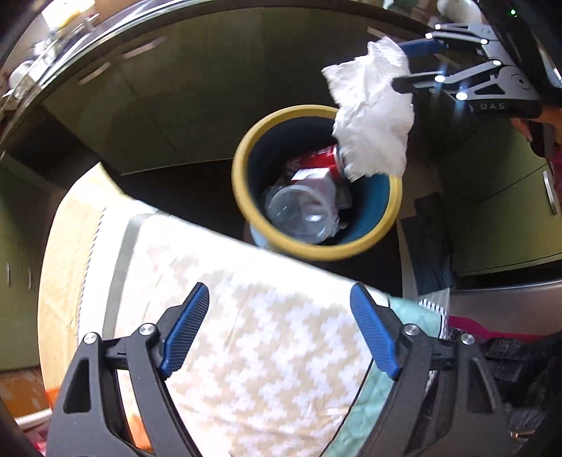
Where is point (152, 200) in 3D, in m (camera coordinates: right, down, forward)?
(-0.623, -0.157, 0.945)

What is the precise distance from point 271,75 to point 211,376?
0.677 meters

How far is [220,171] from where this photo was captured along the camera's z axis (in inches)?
38.26

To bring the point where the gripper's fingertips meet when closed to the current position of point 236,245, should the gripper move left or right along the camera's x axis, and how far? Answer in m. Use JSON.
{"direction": "left", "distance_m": 0.042}

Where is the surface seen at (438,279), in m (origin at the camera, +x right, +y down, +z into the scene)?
(0.814, 0.241, 0.843)

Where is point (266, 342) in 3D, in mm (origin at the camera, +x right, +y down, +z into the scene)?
(-11, 113, 199)

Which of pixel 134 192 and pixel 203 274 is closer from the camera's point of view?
pixel 203 274

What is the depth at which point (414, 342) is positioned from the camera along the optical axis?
6.3cm

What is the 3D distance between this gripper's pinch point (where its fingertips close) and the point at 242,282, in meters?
0.094

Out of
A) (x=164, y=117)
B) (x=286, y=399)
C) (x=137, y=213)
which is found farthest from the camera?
(x=164, y=117)

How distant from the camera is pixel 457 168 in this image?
0.725 metres

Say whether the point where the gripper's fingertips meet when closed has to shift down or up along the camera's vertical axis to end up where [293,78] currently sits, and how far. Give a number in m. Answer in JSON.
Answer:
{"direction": "up", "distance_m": 0.478}

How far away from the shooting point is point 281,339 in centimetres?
20.0

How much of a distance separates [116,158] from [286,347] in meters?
1.075

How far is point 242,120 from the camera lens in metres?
0.684

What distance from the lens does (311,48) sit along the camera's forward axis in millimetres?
400

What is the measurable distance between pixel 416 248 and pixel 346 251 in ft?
2.942

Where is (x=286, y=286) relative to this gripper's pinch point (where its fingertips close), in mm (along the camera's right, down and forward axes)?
(10, 21, 85)

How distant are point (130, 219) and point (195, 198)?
743mm

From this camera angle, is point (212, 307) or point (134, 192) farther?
point (134, 192)

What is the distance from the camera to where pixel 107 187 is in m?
0.246

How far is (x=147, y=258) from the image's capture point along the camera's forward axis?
22.1 centimetres

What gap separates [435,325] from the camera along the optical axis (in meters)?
0.194

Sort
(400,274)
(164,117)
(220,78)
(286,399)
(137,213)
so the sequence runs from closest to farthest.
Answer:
(286,399), (137,213), (220,78), (164,117), (400,274)

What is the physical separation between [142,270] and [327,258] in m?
0.218

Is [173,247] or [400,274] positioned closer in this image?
[173,247]

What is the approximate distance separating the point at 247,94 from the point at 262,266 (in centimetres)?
58.1
